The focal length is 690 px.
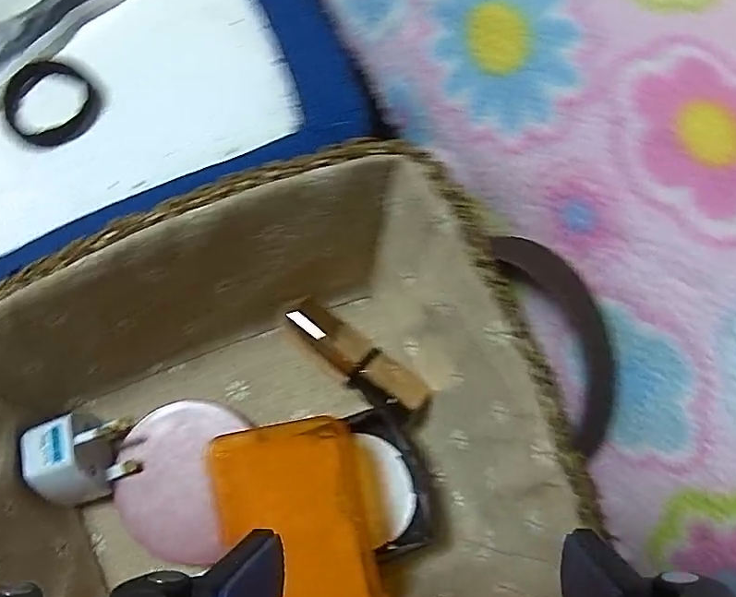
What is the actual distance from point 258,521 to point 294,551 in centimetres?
1.9

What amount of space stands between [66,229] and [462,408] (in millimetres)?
191

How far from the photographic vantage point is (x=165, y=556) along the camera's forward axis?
0.960 feet

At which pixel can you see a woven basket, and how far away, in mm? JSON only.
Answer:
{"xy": [515, 337], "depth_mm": 238}

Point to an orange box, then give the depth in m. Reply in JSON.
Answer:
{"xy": [298, 521], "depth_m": 0.269}

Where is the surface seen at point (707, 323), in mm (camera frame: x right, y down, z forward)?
(106, 6, 199)

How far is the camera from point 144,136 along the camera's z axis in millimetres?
305

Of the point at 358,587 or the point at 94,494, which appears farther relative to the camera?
the point at 94,494

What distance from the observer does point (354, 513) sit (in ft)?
0.90

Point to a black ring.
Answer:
[49,106]

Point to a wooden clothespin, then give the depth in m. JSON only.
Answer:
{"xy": [354, 360], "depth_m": 0.313}

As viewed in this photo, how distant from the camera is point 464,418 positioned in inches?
11.10

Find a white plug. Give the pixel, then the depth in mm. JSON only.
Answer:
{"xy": [58, 461], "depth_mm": 271}

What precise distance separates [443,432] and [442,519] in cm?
4.0

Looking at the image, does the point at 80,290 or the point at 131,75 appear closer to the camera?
the point at 80,290

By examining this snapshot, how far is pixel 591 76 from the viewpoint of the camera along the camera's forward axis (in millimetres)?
220

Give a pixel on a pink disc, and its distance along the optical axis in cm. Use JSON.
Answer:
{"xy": [174, 466], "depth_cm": 29.6}

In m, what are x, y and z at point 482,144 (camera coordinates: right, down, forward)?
(0.041, -0.057, 0.247)

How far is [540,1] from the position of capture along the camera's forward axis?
231mm

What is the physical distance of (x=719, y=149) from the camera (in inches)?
7.90

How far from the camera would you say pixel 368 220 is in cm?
28.2

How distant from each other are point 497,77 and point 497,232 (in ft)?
0.19

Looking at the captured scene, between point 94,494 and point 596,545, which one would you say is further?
point 94,494
